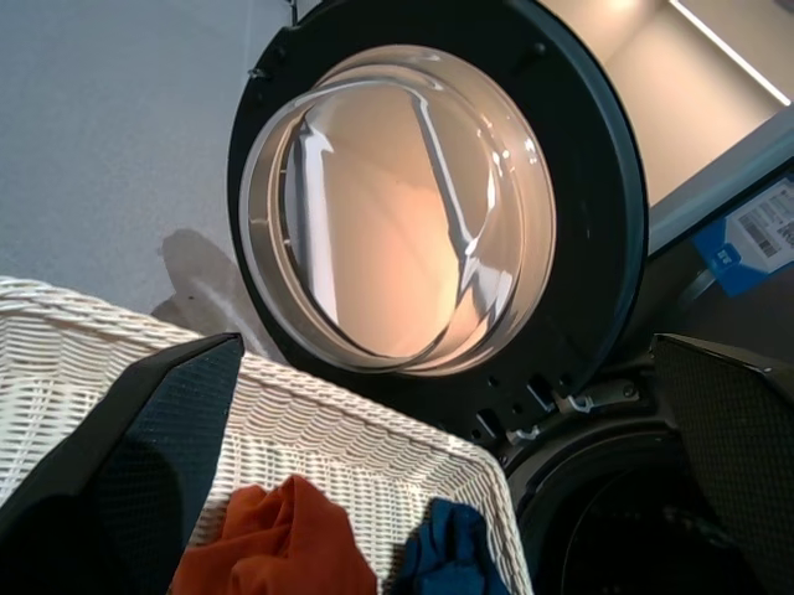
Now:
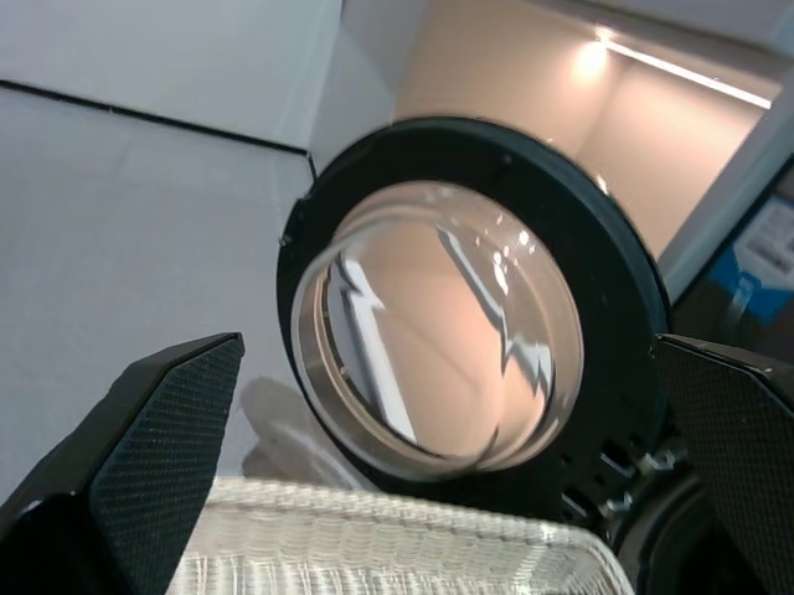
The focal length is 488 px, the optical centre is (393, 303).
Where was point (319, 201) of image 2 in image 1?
[306, 37]
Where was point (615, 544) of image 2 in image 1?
[510, 468]
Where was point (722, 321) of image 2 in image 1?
[685, 288]
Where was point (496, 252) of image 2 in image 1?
[496, 151]
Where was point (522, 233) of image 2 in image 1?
[528, 139]
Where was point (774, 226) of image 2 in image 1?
[776, 206]
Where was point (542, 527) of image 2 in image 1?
[450, 439]
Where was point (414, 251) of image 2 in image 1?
[405, 124]
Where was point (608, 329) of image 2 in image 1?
[580, 264]
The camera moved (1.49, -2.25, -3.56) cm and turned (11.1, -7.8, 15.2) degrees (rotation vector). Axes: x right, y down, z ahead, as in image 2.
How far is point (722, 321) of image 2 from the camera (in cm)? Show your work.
Match in image 1: (685, 288)
Lens distortion: small
With the camera's turn undone = (685, 288) rotated by (-11.1, 7.8, -15.2) degrees = (779, 292)
Disparity in x = 779 - 722 = 57 px
Pixels from centre = 779 - 393 = 386 px
Depth = (focal length * move right - pixels from centre * move ahead) / disparity = (488 * 1.49 - 386 * (-3.56)) / 57 = (727.12 - (-1374.16)) / 57 = 2101.28 / 57 = 36.9 cm
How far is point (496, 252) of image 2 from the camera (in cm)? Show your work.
Match in image 1: (496, 151)
Lens distortion: small
With the camera's turn undone = (496, 151) rotated by (-11.1, 7.8, -15.2) degrees = (529, 216)
Disparity in y = 216 - 252 = -36 px
Pixels from centre = 216 - 303 = -87 px
Depth = (focal length * move down - pixels from centre * move ahead) / disparity = (488 * (-2.25) - (-87) * (-3.56)) / (-36) = (-1098 - 309.72) / (-36) = -1407.72 / (-36) = 39.1 cm
